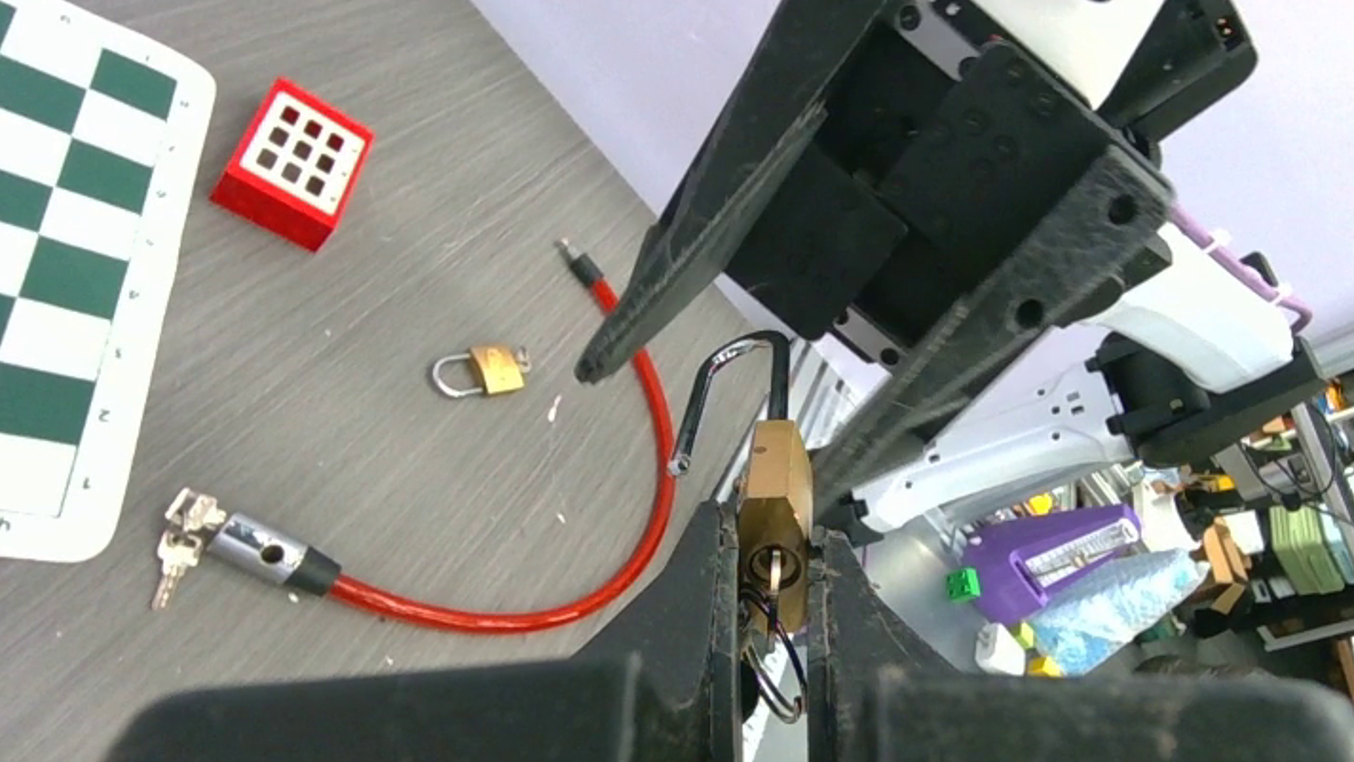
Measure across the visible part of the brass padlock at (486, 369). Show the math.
True size ≈ 6.9 cm
Edge pixels: (431, 375), (530, 366)
Size in the image = √((530 - 431)² + (375 - 366)²) = 99 px
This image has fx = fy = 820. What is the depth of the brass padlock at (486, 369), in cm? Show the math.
Distance = focal length · true size / size in the image = 820 · 6.9 / 99 = 57.2 cm
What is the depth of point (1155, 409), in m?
0.537
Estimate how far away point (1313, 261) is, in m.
0.749
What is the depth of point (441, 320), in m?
0.591
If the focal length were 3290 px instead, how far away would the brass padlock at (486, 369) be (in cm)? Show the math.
Distance = focal length · true size / size in the image = 3290 · 6.9 / 99 = 229.3 cm
